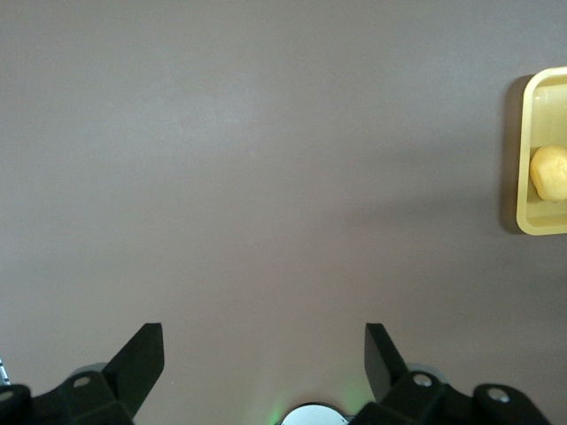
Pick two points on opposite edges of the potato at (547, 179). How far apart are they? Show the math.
Physical size ≈ 8.6 cm
Edge pixels: (547, 146), (547, 200)
Size in the image = 200 - 146 = 54 px
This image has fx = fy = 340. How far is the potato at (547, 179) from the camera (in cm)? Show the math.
Depth = focal length * physical size / size in the image = 340 * 8.6 / 54 = 54.1 cm
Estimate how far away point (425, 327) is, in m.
0.642
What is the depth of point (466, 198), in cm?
58.6
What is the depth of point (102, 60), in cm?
58.5
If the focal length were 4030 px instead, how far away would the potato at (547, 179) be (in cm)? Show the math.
Depth = focal length * physical size / size in the image = 4030 * 8.6 / 54 = 641.8 cm
